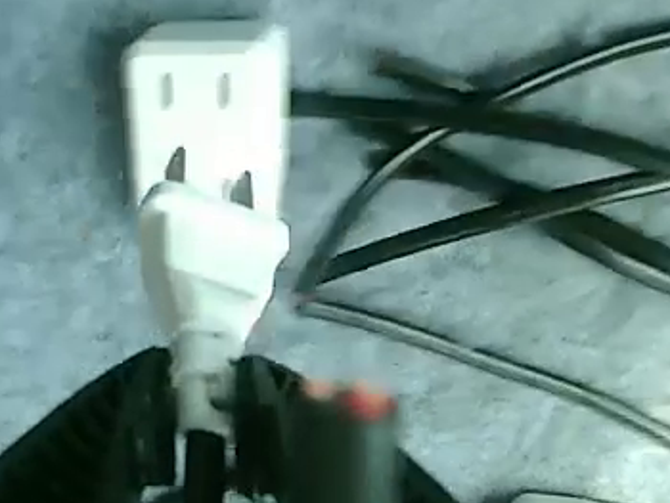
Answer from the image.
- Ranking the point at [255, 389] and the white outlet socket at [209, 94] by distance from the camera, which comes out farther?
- The white outlet socket at [209, 94]
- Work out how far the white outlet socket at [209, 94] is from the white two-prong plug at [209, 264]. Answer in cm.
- 4.7 cm
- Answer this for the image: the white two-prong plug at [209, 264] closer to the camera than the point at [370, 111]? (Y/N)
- Y
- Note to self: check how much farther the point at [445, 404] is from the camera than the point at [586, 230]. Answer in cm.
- 4.4 cm
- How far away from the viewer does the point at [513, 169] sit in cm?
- 19.9 cm
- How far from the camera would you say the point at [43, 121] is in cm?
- 18.7 cm
